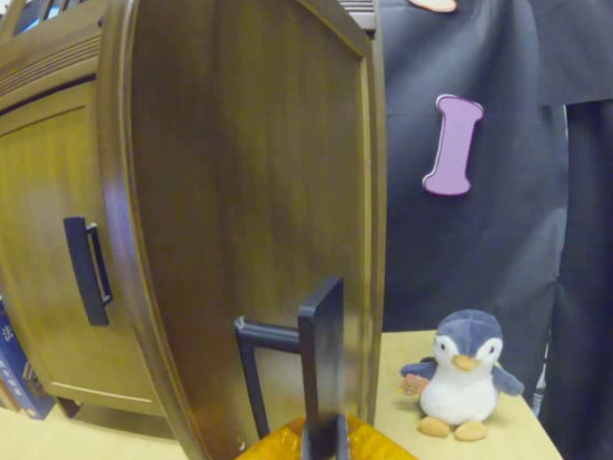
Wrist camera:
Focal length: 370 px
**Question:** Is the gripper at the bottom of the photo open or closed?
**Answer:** It looks closed

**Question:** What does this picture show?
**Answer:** A robot's or hand-held gripper is at the black handle of a brown wooden cabinet door, with a plush penguin nearby and a purple letter I on a dark backdrop.

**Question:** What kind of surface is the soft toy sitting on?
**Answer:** A light wood-coloured surface

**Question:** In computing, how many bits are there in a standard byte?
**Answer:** Eight bits

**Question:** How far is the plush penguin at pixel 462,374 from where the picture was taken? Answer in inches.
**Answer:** 10.9

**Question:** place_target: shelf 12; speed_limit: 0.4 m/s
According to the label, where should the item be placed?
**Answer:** It should be placed on shelf 12.

